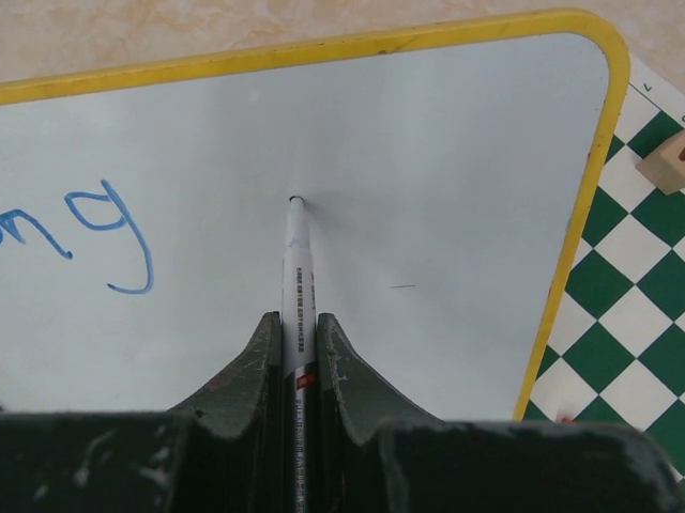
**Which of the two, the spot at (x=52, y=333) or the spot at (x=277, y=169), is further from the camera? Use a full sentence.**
Between the spot at (x=277, y=169) and the spot at (x=52, y=333), the one that lies farther from the camera is the spot at (x=52, y=333).

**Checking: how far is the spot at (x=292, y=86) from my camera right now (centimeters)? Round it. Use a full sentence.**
Measured from the camera, the spot at (x=292, y=86) is 15 cm away.

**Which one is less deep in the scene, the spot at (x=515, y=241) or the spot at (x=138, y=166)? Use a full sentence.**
Out of the spot at (x=515, y=241) and the spot at (x=138, y=166), closest to the camera is the spot at (x=138, y=166).

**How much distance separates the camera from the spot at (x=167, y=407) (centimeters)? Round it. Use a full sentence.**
The spot at (x=167, y=407) lies at roughly 27 cm from the camera.

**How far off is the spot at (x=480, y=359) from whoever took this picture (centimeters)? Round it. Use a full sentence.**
The depth at the spot at (x=480, y=359) is 24 cm.

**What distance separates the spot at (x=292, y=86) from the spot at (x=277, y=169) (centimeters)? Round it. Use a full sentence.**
The 3D distance between the spot at (x=292, y=86) and the spot at (x=277, y=169) comes to 3 cm.

